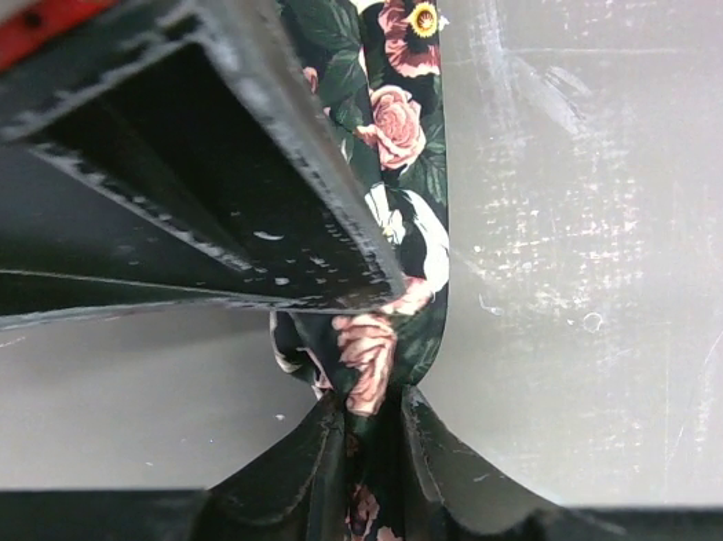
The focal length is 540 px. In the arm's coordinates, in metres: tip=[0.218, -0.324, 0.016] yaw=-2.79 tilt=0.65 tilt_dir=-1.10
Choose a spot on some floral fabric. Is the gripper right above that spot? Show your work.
Floral fabric: pixel (368, 54)
Spot straight below the gripper: (374, 400)
Offset right in the picture: about 0.000 m
Offset up in the picture: about 0.086 m
Picture right, in the arm's axes = (cos(yaw), sin(yaw)) = (cos(-2.79), sin(-2.79)) = (-0.939, -0.344)
Picture up, in the arm's axes = (-sin(yaw), cos(yaw)) = (0.344, -0.939)
Move = offset right * picture right + offset up * picture up = 0.000 * (-0.939, -0.344) + 0.086 * (0.344, -0.939) = (0.030, -0.081) m
New position = tip + move = (0.218, -0.324) + (0.030, -0.081) = (0.248, -0.405) m
Distance to move = sqrt(0.030^2 + (-0.081)^2) = 0.086 m
Lined up (within 0.02 m)? 0.086 >= 0.02, so no
